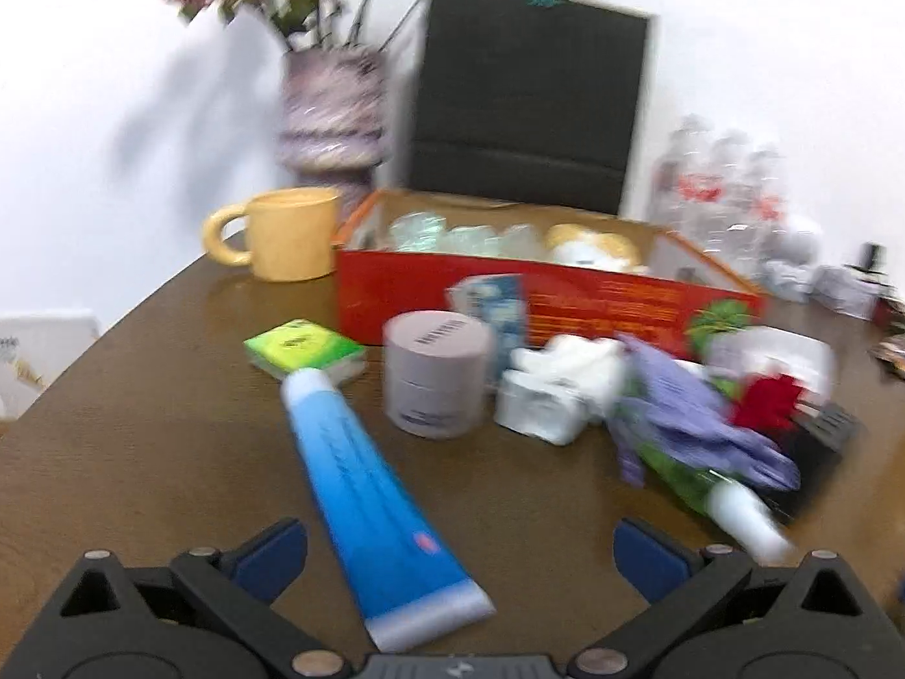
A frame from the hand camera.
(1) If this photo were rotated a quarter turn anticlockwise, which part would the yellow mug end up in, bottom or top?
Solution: bottom
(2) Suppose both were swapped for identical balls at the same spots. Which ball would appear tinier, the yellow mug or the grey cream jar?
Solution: the yellow mug
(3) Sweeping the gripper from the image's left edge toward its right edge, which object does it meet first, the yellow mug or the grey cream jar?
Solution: the yellow mug
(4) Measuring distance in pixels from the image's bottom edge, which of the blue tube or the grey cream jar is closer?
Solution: the blue tube
